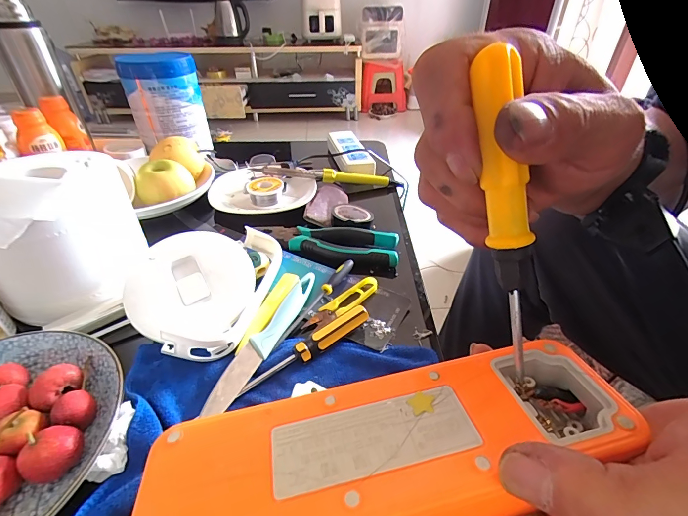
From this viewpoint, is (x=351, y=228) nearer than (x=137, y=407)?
No

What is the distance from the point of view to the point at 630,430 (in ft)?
0.430

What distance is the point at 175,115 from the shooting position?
24.49 inches

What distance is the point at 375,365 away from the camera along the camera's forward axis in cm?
30.6

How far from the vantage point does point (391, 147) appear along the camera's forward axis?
2397 mm

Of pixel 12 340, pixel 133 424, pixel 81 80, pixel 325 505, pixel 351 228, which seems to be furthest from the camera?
pixel 81 80

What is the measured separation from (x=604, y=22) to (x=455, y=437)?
2429 millimetres

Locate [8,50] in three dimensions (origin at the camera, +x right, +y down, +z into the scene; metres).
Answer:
(-0.501, -0.310, 0.527)

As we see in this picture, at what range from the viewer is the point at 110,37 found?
168.9cm

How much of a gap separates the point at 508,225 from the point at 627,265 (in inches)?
10.19

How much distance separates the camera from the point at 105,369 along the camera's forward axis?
0.276 m

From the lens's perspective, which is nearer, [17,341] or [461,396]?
[461,396]

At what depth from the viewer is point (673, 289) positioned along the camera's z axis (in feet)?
1.035

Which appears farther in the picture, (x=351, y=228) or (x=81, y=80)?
(x=81, y=80)

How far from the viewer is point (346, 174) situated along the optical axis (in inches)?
22.56

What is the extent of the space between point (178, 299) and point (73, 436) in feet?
0.416

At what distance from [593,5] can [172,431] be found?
8.165 feet

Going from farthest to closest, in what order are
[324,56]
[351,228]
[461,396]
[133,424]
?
[324,56] > [351,228] > [133,424] > [461,396]

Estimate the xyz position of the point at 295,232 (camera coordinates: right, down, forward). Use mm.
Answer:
(-63, -34, 456)

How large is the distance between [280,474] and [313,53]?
2.304 m

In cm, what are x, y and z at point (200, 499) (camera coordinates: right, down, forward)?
(-5.0, 8.4, 12.3)

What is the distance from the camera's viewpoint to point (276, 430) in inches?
5.71

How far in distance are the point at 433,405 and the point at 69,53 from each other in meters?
2.201
